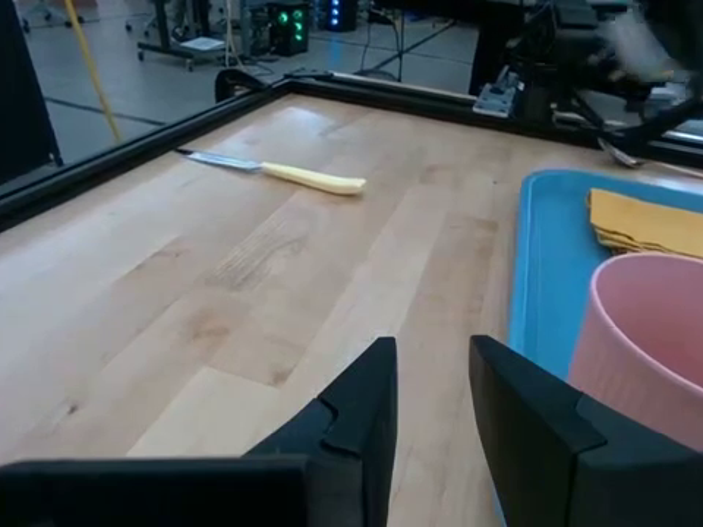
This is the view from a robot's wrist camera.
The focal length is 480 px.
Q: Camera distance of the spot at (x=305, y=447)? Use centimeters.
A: 6.1 centimeters
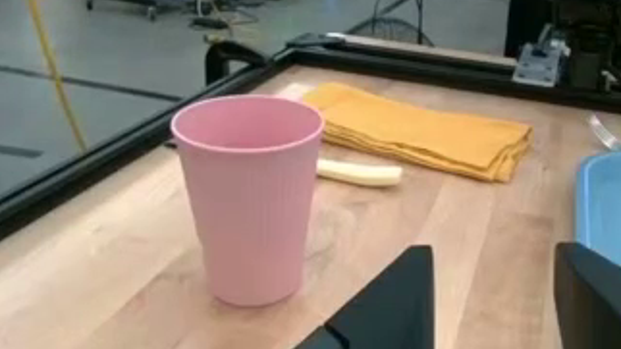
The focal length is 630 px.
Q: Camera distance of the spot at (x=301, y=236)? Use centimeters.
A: 38.1 centimeters
